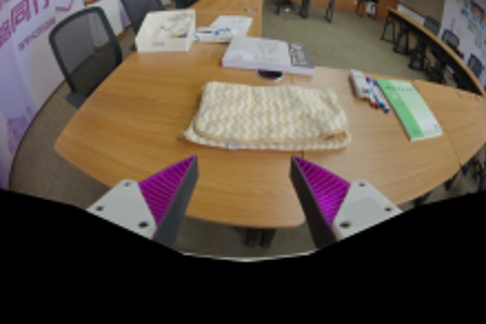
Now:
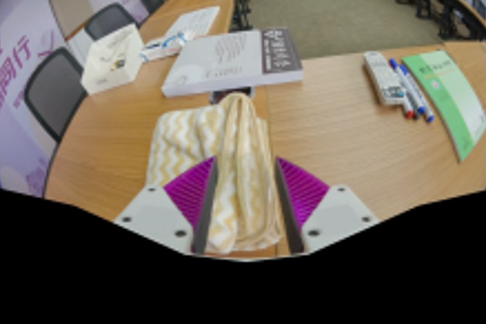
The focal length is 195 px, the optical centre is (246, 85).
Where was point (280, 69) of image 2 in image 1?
[301, 66]
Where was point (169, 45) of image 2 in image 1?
[221, 34]
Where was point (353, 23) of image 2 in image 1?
[349, 60]
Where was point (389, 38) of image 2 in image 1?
hidden
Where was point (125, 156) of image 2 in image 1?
[191, 94]
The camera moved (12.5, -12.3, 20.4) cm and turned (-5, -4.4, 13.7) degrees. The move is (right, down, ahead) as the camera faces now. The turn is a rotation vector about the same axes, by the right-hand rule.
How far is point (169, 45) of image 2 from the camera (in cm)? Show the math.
Same point in image 1: (221, 34)
Lens distortion: too large to triangulate
Depth by eye ≈ 51.8 cm
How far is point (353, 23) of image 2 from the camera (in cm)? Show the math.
Same point in image 1: (349, 60)
Lens distortion: too large to triangulate
Depth by eye ≈ 198.2 cm
